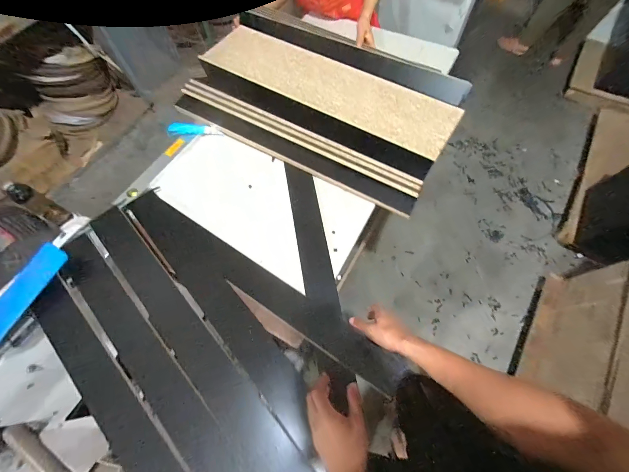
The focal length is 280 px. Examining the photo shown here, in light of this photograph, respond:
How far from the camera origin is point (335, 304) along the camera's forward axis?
736mm

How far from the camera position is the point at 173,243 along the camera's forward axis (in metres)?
0.79

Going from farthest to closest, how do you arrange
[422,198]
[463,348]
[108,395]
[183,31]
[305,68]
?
[183,31]
[422,198]
[463,348]
[305,68]
[108,395]

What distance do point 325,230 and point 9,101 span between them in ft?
6.60

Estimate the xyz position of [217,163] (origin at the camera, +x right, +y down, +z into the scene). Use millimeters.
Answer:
(-323, -240, 943)

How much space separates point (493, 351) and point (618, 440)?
49.25 inches

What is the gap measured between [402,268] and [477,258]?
0.41 m

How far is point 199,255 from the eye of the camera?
0.77 m

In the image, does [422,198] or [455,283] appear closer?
[455,283]

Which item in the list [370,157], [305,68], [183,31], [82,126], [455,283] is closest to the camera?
[370,157]

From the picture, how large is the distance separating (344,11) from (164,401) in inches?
58.51

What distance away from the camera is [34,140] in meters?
1.71

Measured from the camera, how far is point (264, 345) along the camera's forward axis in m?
0.66

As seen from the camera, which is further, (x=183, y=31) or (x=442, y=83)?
(x=183, y=31)

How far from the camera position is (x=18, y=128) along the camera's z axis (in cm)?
164.6

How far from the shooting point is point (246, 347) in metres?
0.65

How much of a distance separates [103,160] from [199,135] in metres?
1.56

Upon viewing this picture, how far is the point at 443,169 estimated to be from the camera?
70.94 inches

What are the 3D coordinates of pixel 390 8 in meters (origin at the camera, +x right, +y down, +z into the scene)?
(0.445, -1.330, 1.663)

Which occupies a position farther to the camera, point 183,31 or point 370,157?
point 183,31

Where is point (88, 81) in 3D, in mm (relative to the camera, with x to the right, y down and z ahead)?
(-1457, -1000, 1841)

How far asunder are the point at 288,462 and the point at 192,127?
985mm

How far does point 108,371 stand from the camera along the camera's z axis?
613 millimetres
